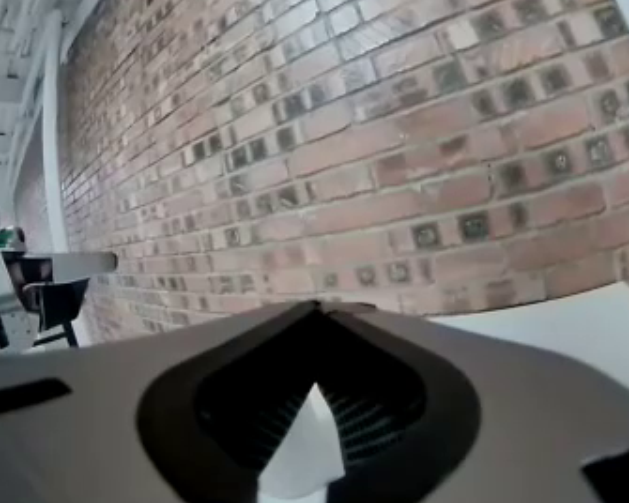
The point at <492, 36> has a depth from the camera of 31.0 cm.
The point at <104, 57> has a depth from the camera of 94.2 cm.
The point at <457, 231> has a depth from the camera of 44.2 cm.
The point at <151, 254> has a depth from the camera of 96.4 cm.
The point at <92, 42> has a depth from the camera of 100.8 cm.
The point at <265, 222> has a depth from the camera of 63.8 cm.
